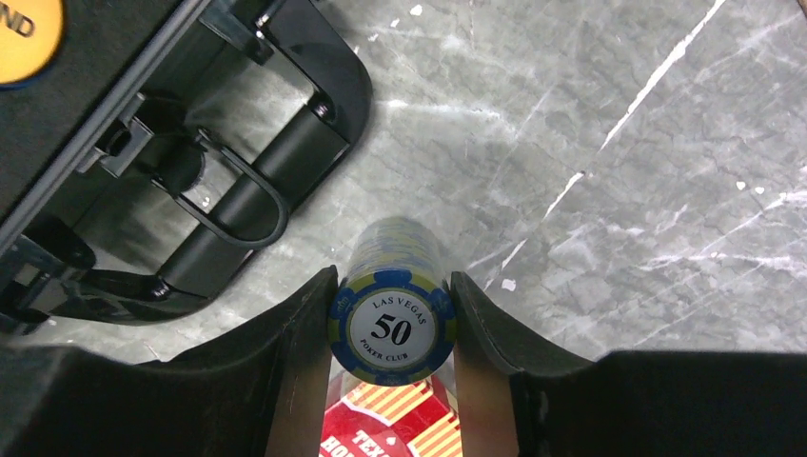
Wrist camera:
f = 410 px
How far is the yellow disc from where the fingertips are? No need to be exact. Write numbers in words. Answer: one hundred thirty-six millimetres
